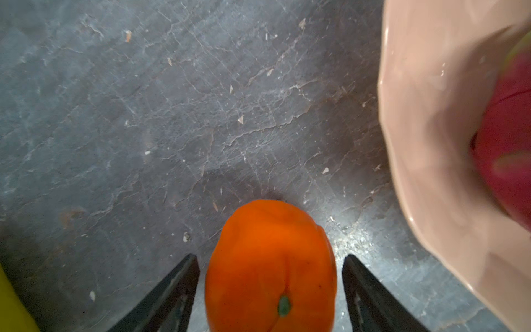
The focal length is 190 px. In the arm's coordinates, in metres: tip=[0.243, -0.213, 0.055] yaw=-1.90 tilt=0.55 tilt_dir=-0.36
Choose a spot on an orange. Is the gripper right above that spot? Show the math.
Orange: pixel (270, 230)
Where the gripper would land: (266, 268)
Error right in the picture ≈ 0.002 m
Error up in the picture ≈ 0.021 m
Picture right, in the arm's axes = (cos(yaw), sin(yaw)) = (cos(-1.90), sin(-1.90)) = (-0.323, -0.946)
Picture up, in the arm's axes = (-sin(yaw), cos(yaw)) = (0.946, -0.323)
Move = error right × picture right + error up × picture up = 0.002 × (-0.323, -0.946) + 0.021 × (0.946, -0.323) = (0.019, -0.009) m
Target = tip + move = (0.243, -0.213) + (0.019, -0.009) = (0.262, -0.222) m
Length of the move = √(0.019² + (-0.009)²) = 0.021 m
Lined up (within 0.02 m)? 0.021 ≥ 0.02, so no
